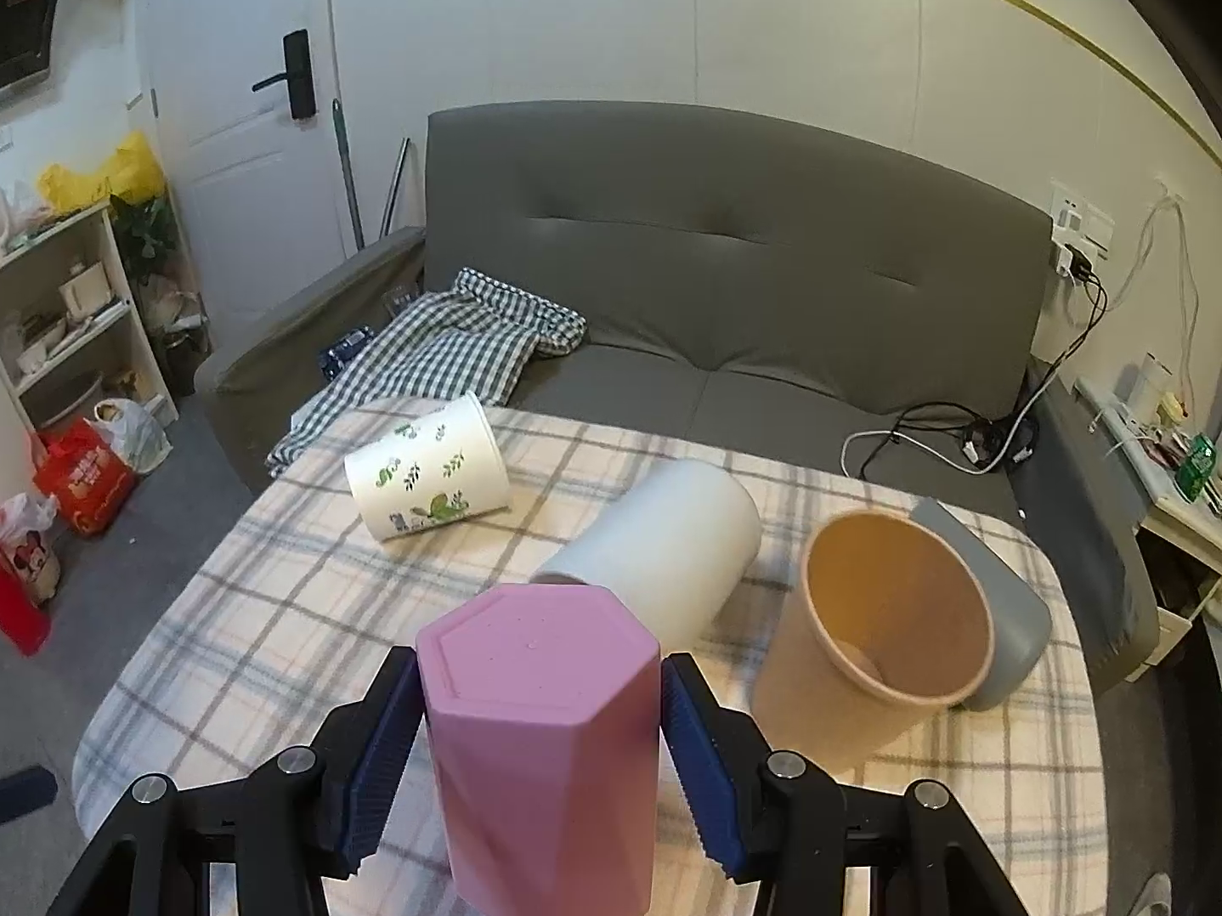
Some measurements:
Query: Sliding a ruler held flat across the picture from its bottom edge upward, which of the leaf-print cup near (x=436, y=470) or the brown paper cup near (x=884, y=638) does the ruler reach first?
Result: the brown paper cup
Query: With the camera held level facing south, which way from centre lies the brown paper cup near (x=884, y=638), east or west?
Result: west
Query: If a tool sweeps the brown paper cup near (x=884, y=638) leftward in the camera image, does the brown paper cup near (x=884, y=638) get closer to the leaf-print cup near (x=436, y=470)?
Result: yes
